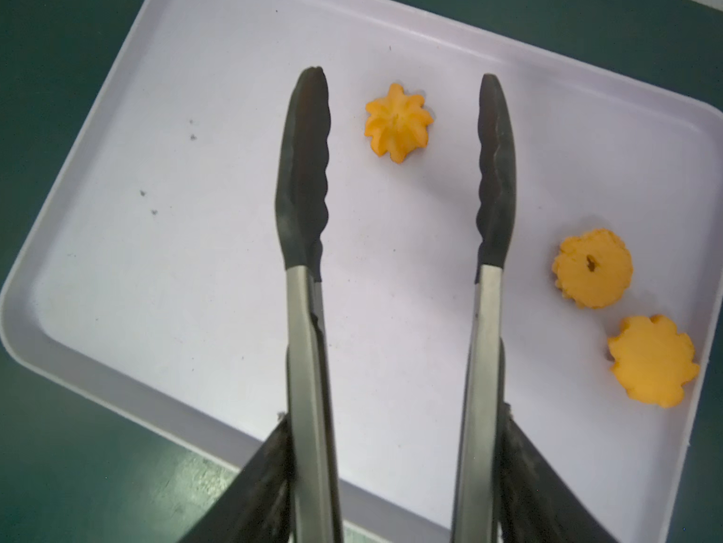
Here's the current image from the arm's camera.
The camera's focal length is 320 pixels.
Prompt: gripper has to go left to reach the tray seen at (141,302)?
a. No b. Yes
Response: b

Prompt: Before approaching the orange swirl cookie seen at (592,263), how far must I move horizontally and vertically to be lined up?
a. 113 millimetres right, then 3 millimetres up b. 113 millimetres left, then 3 millimetres up
Response: a

Prompt: Please report the distance between the lens and the tray.
a. 198 millimetres b. 390 millimetres c. 768 millimetres
Response: a

